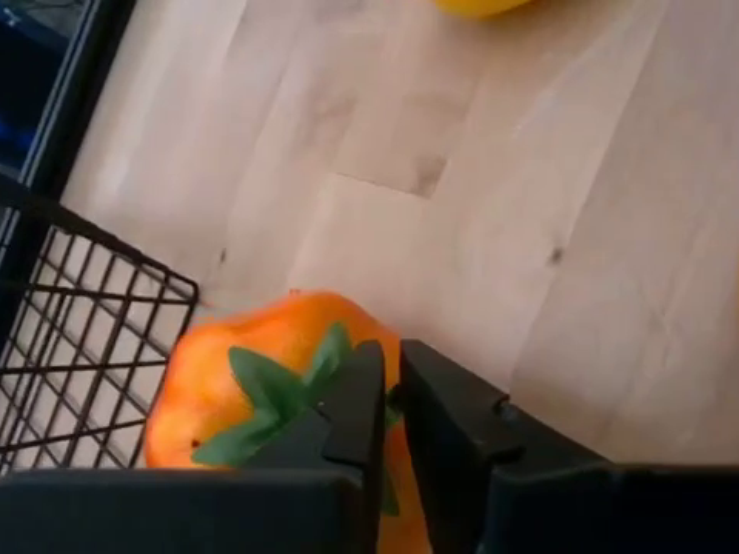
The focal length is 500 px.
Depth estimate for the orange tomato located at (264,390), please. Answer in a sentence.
It's 10.7 cm away.

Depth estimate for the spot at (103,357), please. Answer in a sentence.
It's 24.1 cm away.

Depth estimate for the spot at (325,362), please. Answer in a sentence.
It's 10.9 cm away.

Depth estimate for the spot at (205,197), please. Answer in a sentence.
It's 23.4 cm away.

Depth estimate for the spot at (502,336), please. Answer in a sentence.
It's 15.0 cm away.

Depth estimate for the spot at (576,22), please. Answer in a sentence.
It's 15.8 cm away.

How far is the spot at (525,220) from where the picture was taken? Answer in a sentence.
The camera is 15.4 cm from the spot at (525,220).

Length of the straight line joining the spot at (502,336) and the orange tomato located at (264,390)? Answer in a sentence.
That's roughly 7.6 cm.

